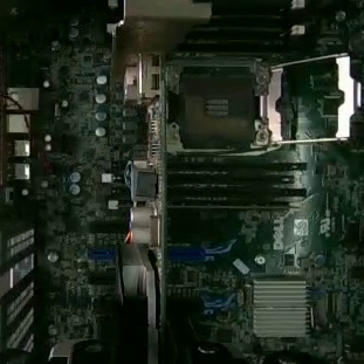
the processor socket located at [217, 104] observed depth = 37.3cm
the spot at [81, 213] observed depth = 36.1cm
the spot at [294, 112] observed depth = 38.2cm
